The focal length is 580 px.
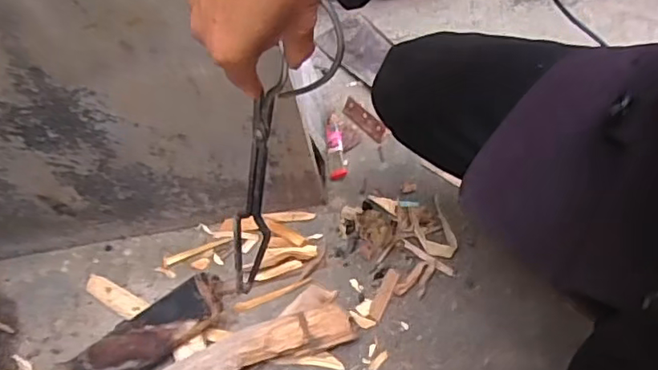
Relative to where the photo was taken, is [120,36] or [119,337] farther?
[119,337]

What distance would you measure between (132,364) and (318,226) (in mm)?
251

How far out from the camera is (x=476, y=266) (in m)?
0.659

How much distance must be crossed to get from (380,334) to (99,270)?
34.5 cm

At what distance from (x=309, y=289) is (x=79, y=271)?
281 mm

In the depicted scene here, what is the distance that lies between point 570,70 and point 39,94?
16.91 inches

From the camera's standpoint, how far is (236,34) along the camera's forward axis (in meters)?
0.300

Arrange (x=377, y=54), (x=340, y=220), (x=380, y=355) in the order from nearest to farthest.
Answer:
(x=380, y=355), (x=340, y=220), (x=377, y=54)

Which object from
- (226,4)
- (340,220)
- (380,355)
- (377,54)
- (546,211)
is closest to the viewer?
(226,4)

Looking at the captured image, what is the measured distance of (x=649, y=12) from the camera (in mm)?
854

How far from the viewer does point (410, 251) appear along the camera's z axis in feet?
2.205

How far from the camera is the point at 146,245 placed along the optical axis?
2.347 ft

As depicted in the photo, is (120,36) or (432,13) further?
(432,13)

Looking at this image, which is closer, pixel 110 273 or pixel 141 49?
pixel 141 49

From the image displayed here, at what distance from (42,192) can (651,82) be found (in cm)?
57.3

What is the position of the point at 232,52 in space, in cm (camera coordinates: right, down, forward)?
(-5.1, -7.0, 30.7)

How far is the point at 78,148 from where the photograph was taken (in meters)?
0.555

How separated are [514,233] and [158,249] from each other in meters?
0.448

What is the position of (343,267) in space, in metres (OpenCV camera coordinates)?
(0.018, 0.098, 0.680)

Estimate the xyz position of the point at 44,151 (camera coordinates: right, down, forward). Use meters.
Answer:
(-0.265, -0.031, 0.552)

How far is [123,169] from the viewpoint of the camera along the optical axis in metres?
0.596

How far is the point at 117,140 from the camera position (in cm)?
55.1

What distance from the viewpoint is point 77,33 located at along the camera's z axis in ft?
1.426
